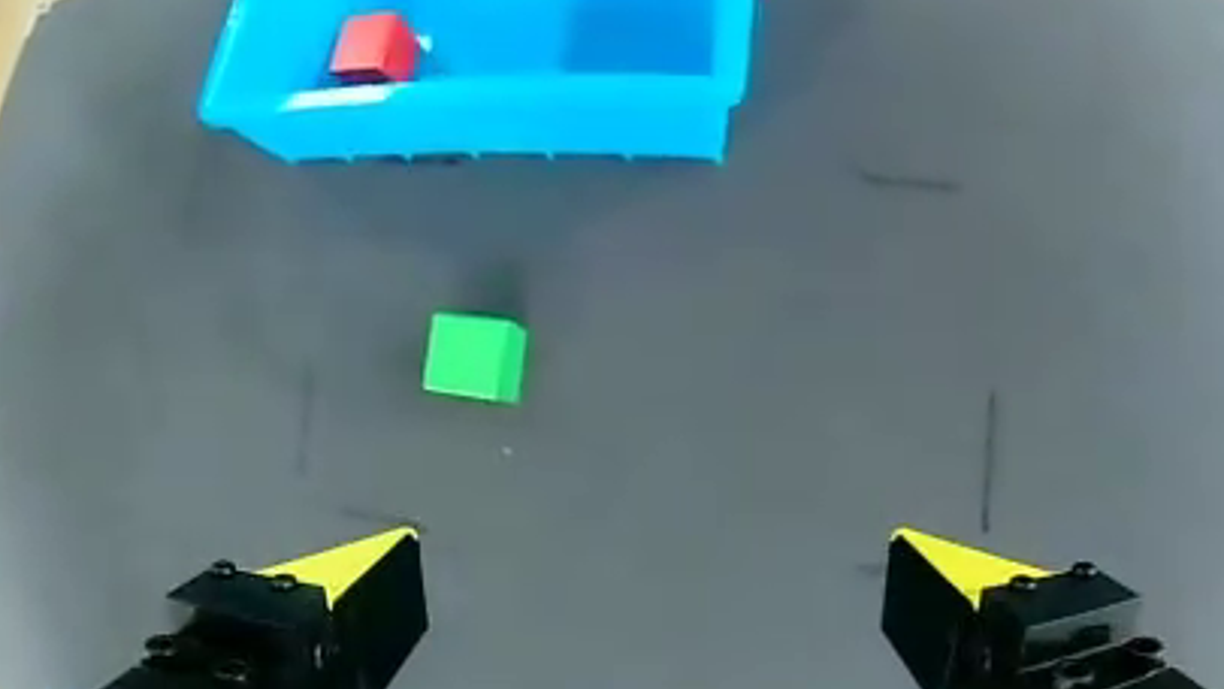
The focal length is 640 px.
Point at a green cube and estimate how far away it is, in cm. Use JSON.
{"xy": [479, 355], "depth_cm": 23.0}
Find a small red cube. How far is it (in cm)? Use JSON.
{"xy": [379, 46], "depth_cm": 24.8}
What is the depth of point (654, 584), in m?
0.241
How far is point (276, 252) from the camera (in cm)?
27.3
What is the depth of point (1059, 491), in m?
0.235
